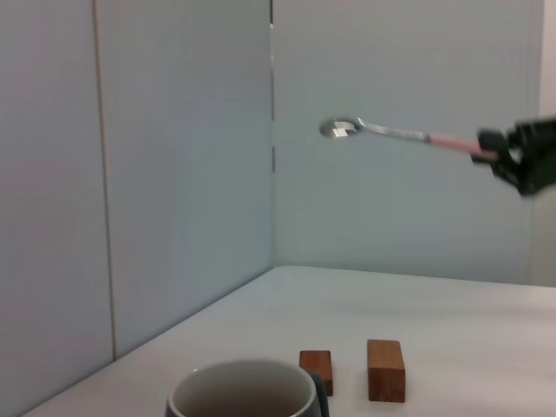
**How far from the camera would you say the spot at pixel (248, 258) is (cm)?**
81.3 centimetres

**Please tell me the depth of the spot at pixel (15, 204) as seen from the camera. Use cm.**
42.6 centimetres

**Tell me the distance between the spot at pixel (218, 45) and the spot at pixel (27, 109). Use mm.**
328 millimetres

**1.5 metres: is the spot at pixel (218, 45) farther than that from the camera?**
No

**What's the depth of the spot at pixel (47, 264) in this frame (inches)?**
18.0 inches

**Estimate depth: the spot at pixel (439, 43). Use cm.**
76.6 centimetres

